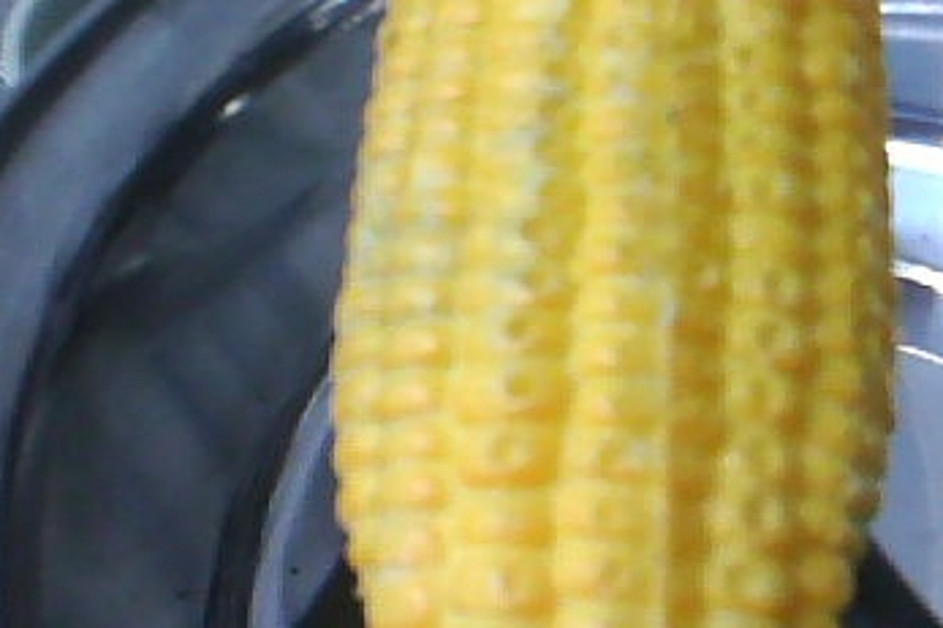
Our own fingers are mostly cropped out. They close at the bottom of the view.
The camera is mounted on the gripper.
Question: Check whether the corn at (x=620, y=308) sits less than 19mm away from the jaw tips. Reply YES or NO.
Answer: NO.

